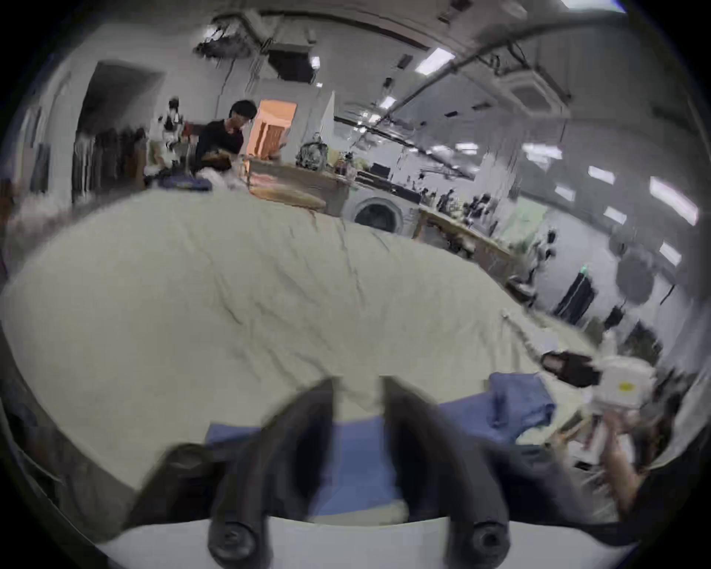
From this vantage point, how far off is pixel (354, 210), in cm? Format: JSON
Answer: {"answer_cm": 160.7}
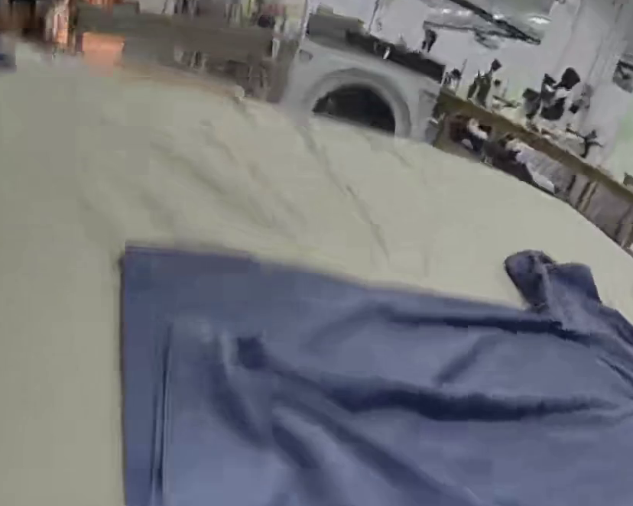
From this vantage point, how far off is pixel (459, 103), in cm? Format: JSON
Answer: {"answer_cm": 175.4}
